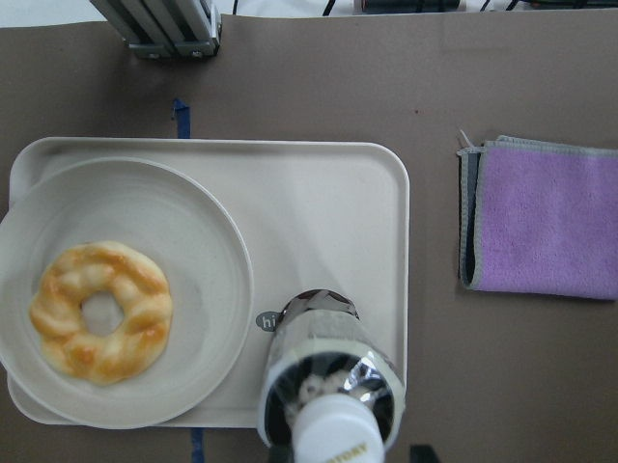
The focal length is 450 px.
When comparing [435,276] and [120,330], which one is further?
[435,276]

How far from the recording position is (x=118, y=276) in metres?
0.321

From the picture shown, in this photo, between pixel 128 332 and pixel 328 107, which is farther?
pixel 328 107

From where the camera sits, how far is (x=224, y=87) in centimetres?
35.2

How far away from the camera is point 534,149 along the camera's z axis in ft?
1.140

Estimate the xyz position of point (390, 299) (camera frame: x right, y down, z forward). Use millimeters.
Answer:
(64, 55, 355)

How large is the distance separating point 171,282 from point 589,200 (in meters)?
0.331

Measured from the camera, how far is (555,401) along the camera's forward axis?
35.7 cm

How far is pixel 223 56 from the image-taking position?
351 millimetres

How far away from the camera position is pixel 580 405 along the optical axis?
35.7cm

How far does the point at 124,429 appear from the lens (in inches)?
13.92

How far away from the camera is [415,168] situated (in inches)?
13.99

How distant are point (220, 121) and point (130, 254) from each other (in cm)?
12.3

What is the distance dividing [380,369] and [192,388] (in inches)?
7.45

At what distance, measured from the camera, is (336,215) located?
1.161 feet

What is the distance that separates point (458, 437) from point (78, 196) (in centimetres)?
35.1

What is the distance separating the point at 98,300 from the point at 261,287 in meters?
0.125

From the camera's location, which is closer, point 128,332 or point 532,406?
point 128,332

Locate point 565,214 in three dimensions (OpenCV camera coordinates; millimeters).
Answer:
(197, -12, 345)

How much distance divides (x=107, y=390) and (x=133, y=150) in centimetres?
18.7

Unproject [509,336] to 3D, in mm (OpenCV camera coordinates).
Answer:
(159, 85, 357)
